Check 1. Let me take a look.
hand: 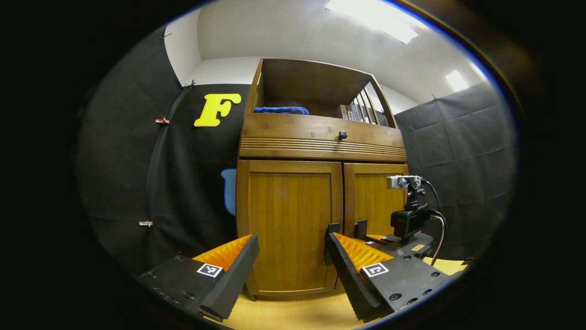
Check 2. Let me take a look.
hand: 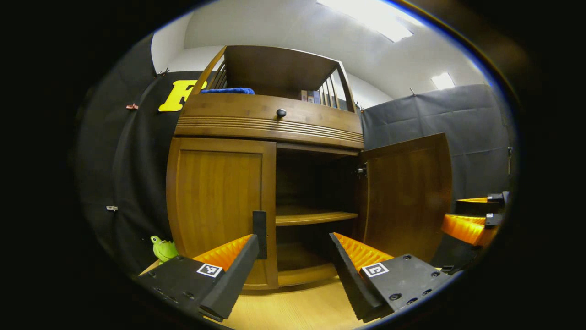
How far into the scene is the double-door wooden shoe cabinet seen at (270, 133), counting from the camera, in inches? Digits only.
13.5
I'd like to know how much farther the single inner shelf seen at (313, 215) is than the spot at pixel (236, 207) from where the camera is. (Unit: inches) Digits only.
4.0
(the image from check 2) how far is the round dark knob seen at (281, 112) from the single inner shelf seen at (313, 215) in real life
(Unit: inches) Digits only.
13.2
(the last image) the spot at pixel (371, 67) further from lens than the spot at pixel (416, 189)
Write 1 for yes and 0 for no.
1
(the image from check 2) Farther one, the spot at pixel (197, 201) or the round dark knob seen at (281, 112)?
round dark knob seen at (281, 112)
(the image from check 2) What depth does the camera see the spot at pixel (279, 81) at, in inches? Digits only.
29.2
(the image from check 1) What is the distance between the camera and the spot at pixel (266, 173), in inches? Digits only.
14.1
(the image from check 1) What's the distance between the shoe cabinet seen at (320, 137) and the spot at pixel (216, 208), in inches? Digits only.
26.7
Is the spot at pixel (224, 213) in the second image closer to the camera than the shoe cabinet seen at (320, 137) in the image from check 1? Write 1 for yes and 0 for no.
1
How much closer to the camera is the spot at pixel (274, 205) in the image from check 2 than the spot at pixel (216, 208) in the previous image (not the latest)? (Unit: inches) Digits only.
14.5
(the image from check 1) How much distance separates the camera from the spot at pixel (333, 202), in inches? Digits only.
14.2
